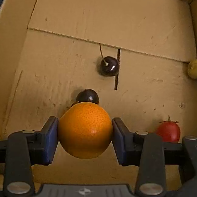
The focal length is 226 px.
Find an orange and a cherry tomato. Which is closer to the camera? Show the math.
Orange: at (85, 130), depth ≈ 12.4 cm
Cherry tomato: at (168, 130), depth ≈ 25.3 cm
Comparison: 12.4 < 25.3
Closer to the camera: orange
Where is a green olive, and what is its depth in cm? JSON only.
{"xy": [196, 68], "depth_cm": 30.2}
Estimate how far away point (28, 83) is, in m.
0.279
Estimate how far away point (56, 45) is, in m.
0.307
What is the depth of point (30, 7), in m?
0.301
